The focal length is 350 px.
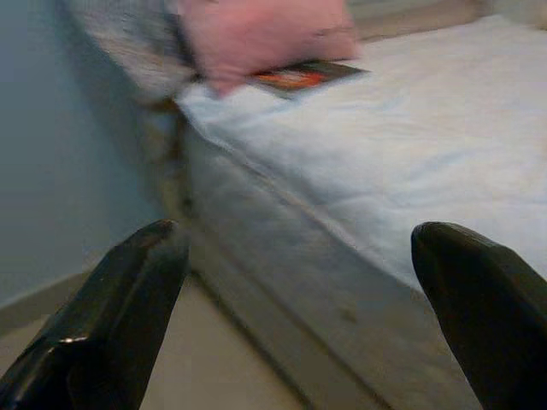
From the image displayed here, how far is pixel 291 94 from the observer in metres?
0.613

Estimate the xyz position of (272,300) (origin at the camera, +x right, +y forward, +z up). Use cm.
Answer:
(-0.2, 64.5, -18.0)

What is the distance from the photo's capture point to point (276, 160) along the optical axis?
52.2 cm

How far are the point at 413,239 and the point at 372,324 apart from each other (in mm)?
351

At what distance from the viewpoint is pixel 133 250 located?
76 millimetres

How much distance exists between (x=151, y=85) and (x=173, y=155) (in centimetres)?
20.1

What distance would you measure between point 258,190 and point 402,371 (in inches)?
12.50

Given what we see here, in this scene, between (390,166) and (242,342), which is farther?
(242,342)

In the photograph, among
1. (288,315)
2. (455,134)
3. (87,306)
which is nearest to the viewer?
(87,306)

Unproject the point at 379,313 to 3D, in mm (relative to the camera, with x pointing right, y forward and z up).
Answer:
(122, 401, -128)

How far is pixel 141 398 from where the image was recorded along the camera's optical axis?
0.236 feet

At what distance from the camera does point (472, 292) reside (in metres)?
0.076

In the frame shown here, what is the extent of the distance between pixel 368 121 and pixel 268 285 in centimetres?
33.2

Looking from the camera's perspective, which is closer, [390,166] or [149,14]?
[390,166]

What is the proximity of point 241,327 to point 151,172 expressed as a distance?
484 mm

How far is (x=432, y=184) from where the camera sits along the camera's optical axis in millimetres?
387

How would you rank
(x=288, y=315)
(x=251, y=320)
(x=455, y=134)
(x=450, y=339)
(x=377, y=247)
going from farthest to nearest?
(x=251, y=320), (x=288, y=315), (x=455, y=134), (x=377, y=247), (x=450, y=339)

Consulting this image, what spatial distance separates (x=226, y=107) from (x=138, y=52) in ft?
0.677

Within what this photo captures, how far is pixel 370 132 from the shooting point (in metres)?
0.484

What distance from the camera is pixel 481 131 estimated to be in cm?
46.6

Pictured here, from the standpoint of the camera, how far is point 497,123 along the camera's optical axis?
0.484 meters

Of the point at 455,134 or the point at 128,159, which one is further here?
the point at 128,159

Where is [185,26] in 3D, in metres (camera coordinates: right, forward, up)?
(-0.168, 0.659, 0.338)
